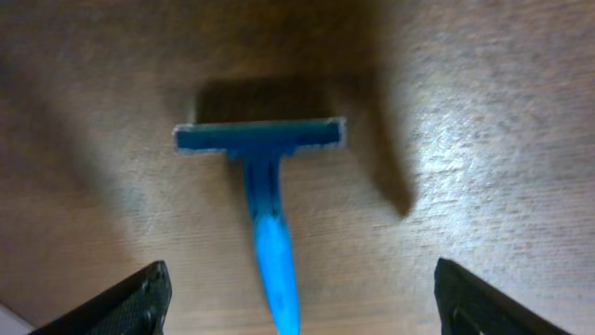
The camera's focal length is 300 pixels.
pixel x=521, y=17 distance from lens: 3 in.
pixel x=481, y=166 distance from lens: 4 in.
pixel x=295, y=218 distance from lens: 4 in.
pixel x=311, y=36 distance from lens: 3 in.
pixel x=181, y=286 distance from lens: 5 in.
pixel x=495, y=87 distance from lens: 3 in.
